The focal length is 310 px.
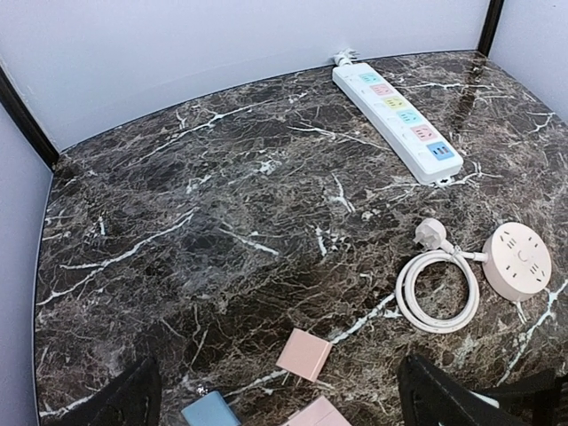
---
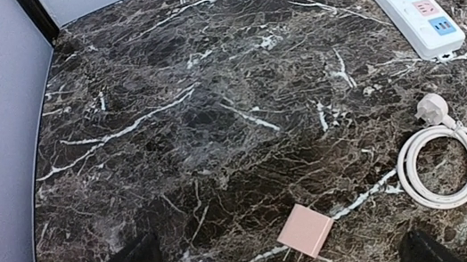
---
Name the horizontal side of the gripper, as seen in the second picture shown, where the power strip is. right
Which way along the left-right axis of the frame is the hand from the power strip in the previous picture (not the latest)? left
